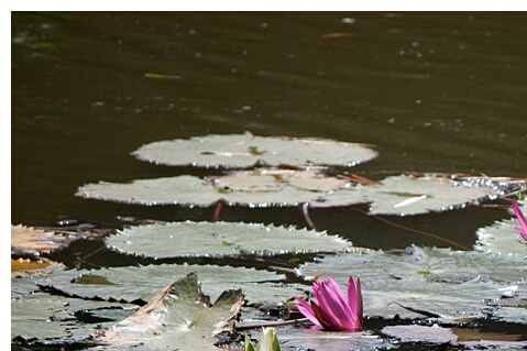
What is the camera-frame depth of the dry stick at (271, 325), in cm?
1026.0
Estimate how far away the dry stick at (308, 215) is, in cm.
1088.4
